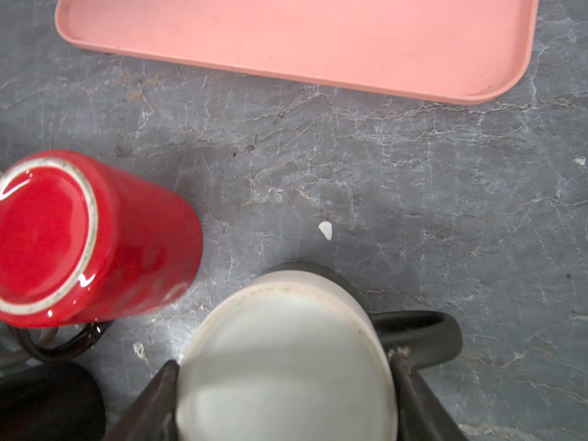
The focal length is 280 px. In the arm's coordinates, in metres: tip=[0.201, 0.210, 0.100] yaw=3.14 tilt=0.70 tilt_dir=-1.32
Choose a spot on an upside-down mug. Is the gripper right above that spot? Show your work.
Upside-down mug: at (287, 386)
Spot straight below the gripper: (279, 376)
Offset right in the picture ≈ 0.005 m
Offset up in the picture ≈ 0.002 m
Picture right, in the arm's axes = (cos(yaw), sin(yaw)) = (cos(3.14), sin(3.14)) = (-1.000, 0.002)
Picture up, in the arm's axes = (-sin(yaw), cos(yaw)) = (-0.002, -1.000)
Move = offset right * picture right + offset up * picture up = 0.005 * (-1.000, 0.002) + 0.002 * (-0.002, -1.000) = (-0.005, -0.002) m
New position = tip + move = (0.201, 0.210) + (-0.005, -0.002) = (0.196, 0.208) m
Length of the move = sqrt((-0.005)^2 + (-0.002)^2) = 0.005 m
Lined up (within 0.02 m)? 0.005 < 0.02, so yes
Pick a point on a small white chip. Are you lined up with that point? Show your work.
Small white chip: at (325, 230)
Spot straight below the gripper: (279, 376)
Offset right in the picture ≈ 0.013 m
Offset up in the picture ≈ 0.062 m
Picture right, in the arm's axes = (cos(yaw), sin(yaw)) = (cos(3.14), sin(3.14)) = (-1.000, 0.002)
Picture up, in the arm's axes = (-sin(yaw), cos(yaw)) = (-0.002, -1.000)
Move = offset right * picture right + offset up * picture up = 0.013 * (-1.000, 0.002) + 0.062 * (-0.002, -1.000) = (-0.013, -0.062) m
New position = tip + move = (0.201, 0.210) + (-0.013, -0.062) = (0.188, 0.148) m
Length of the move = sqrt((-0.013)^2 + (-0.062)^2) = 0.063 m
Lined up (within 0.02 m)? 0.063 >= 0.02, so no
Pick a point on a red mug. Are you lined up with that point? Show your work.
Red mug: at (83, 237)
Spot straight below the gripper: (279, 376)
Offset right in the picture ≈ -0.091 m
Offset up in the picture ≈ 0.048 m
Picture right, in the arm's axes = (cos(yaw), sin(yaw)) = (cos(3.14), sin(3.14)) = (-1.000, 0.002)
Picture up, in the arm's axes = (-sin(yaw), cos(yaw)) = (-0.002, -1.000)
Move = offset right * picture right + offset up * picture up = -0.091 * (-1.000, 0.002) + 0.048 * (-0.002, -1.000) = (0.091, -0.048) m
New position = tip + move = (0.201, 0.210) + (0.091, -0.048) = (0.292, 0.162) m
Length of the move = sqrt(0.091^2 + (-0.048)^2) = 0.103 m
Lined up (within 0.02 m)? 0.103 >= 0.02, so no
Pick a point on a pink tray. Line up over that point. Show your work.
Pink tray: at (304, 26)
Spot straight below the gripper: (279, 376)
Offset right in the picture ≈ 0.002 m
Offset up in the picture ≈ 0.214 m
Picture right, in the arm's axes = (cos(yaw), sin(yaw)) = (cos(3.14), sin(3.14)) = (-1.000, 0.002)
Picture up, in the arm's axes = (-sin(yaw), cos(yaw)) = (-0.002, -1.000)
Move = offset right * picture right + offset up * picture up = 0.002 * (-1.000, 0.002) + 0.214 * (-0.002, -1.000) = (-0.002, -0.214) m
New position = tip + move = (0.201, 0.210) + (-0.002, -0.214) = (0.199, -0.004) m
Length of the move = sqrt((-0.002)^2 + (-0.214)^2) = 0.214 m
Lined up already (within 0.02 m)? 0.214 >= 0.02, so no
